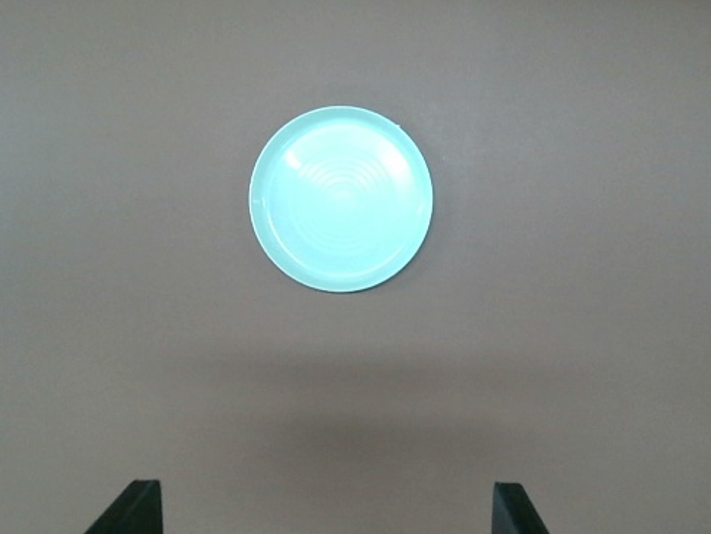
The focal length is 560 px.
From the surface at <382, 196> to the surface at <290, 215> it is 96 mm.
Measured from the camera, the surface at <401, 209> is 573 mm away.
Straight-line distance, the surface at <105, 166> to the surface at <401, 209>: 314 mm.
